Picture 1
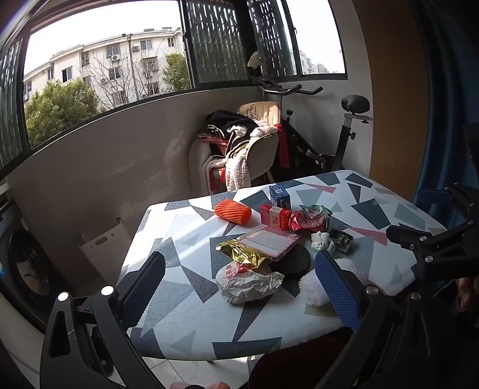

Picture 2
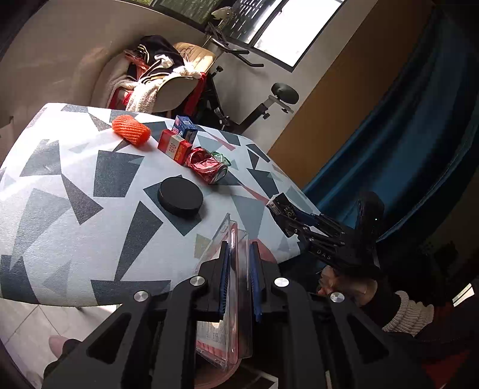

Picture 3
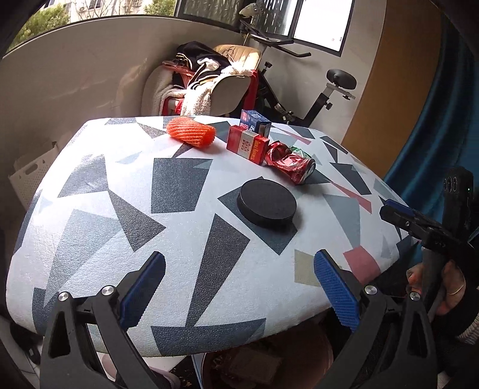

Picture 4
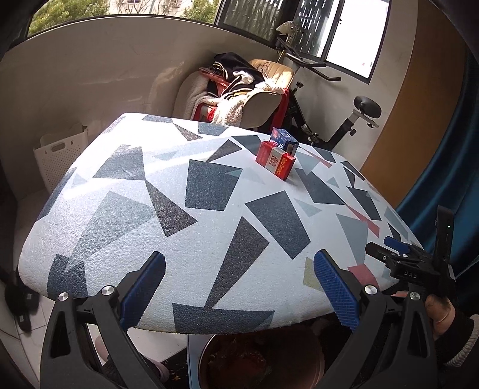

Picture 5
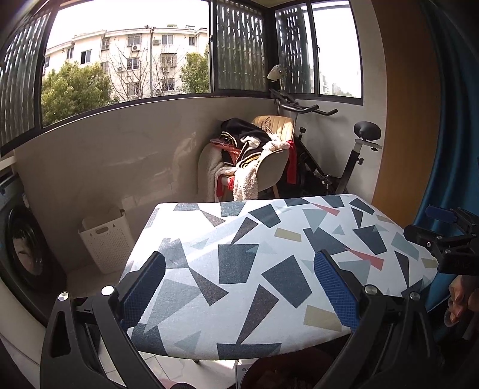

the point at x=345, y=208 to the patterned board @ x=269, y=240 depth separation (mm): 135
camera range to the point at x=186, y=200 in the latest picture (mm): 1428
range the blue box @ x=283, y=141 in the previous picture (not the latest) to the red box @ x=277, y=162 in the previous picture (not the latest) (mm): 59
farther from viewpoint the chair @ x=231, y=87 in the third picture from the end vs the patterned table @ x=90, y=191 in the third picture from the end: chair
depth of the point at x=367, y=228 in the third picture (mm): 303
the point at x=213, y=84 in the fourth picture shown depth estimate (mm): 999
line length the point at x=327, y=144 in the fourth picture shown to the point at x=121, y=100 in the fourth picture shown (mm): 1377
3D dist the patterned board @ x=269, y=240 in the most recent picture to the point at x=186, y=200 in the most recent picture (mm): 1028
